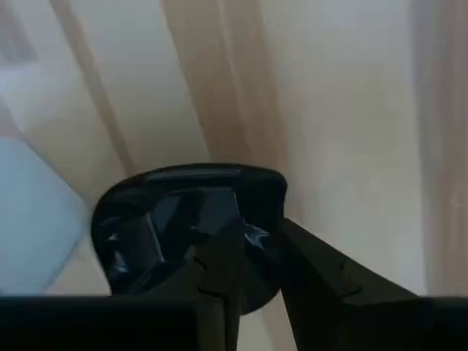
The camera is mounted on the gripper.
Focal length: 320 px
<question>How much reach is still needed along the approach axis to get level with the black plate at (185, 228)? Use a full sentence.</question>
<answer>Along the gripper's pointing direction, the black plate at (185, 228) lies ahead of the fingertips by 2.2 cm.</answer>
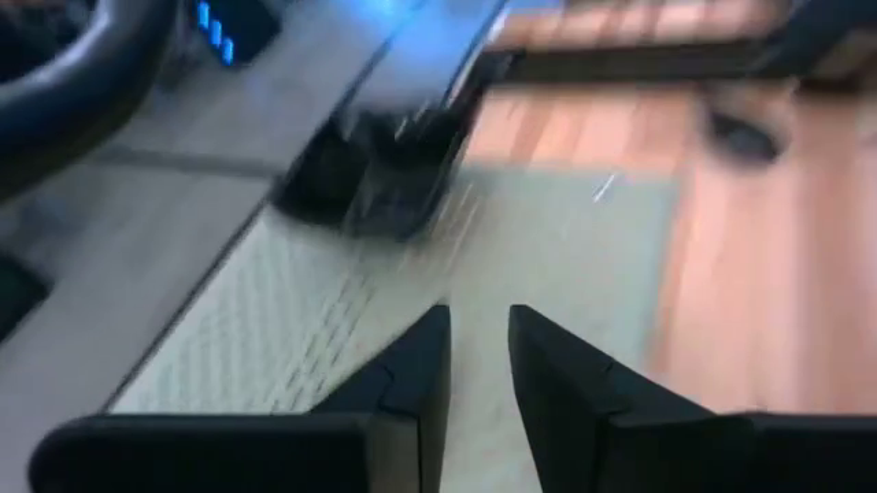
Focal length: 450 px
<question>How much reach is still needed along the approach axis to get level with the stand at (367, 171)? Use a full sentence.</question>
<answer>Along the gripper's pointing direction, the stand at (367, 171) lies ahead of the fingertips by 13.3 cm.</answer>
